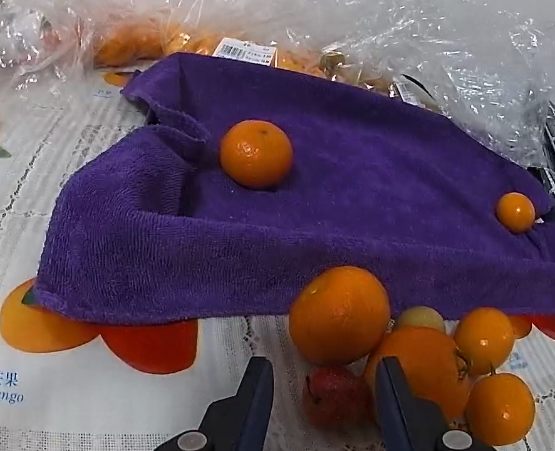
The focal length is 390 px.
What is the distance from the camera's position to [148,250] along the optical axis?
13.3 cm

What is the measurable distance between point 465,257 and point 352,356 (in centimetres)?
8.1

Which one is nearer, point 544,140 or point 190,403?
point 190,403

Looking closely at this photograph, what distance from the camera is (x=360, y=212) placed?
9.18 inches

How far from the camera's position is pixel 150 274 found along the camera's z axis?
13.6 cm

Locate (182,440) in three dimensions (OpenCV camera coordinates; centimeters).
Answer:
(-2.2, 4.6, 7.3)

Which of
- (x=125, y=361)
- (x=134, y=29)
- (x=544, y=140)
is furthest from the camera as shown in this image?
(x=544, y=140)

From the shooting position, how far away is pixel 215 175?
0.22 meters

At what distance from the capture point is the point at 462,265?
0.556ft

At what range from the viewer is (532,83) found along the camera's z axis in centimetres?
33.5

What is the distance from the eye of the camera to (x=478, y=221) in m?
0.27

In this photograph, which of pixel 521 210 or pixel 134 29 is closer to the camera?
pixel 521 210

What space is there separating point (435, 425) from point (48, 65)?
0.31 meters

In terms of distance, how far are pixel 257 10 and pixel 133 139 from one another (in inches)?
10.81

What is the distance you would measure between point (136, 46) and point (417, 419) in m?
0.39

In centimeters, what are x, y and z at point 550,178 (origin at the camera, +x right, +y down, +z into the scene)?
(30.9, -6.4, 36.1)

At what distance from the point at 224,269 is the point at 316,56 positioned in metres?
0.31

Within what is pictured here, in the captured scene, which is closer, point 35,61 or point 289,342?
point 289,342

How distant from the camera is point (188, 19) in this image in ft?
1.15

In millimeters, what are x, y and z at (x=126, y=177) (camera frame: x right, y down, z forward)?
(-60, -20, 145)

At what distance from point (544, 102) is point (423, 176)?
0.21 m

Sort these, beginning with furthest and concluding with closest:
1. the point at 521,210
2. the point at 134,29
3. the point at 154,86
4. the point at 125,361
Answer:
the point at 134,29
the point at 521,210
the point at 154,86
the point at 125,361

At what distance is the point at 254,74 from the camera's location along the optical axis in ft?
0.98
